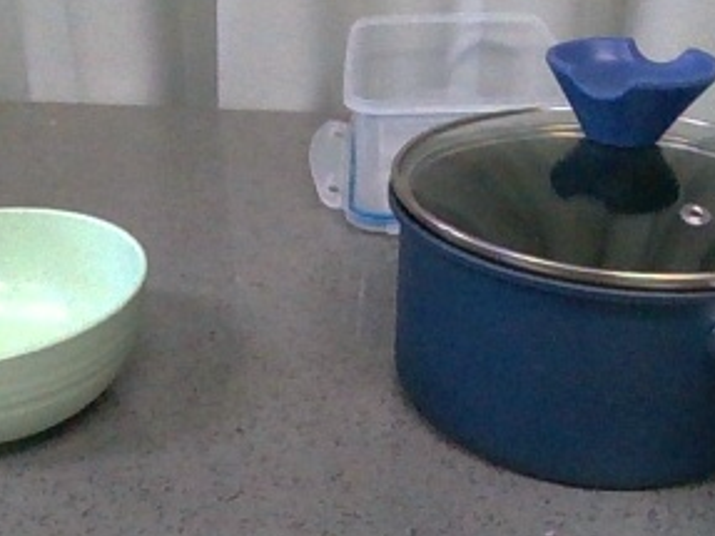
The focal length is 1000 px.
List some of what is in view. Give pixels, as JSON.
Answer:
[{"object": "glass lid", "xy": [616, 200]}]

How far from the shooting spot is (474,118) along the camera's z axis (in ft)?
1.455

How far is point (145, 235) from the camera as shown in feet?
1.827

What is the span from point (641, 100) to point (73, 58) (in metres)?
0.535

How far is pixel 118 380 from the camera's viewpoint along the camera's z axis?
417 mm

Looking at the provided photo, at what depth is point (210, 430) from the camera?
38.5 centimetres

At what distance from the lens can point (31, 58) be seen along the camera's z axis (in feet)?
2.528

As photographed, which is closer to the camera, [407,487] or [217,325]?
[407,487]

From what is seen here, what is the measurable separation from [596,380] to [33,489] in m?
0.201

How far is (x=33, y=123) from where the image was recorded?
2.396 ft

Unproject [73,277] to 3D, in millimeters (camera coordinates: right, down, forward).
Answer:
(-124, 5, 433)

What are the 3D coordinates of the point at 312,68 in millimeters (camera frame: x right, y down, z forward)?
(-34, -147, 755)

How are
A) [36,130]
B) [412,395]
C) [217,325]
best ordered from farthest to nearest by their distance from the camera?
[36,130]
[217,325]
[412,395]

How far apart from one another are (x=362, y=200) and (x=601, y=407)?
0.260 meters

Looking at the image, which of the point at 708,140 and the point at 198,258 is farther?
the point at 198,258

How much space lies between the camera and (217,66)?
0.768m

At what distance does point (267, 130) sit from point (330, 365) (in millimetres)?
323

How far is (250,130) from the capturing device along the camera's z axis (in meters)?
0.719
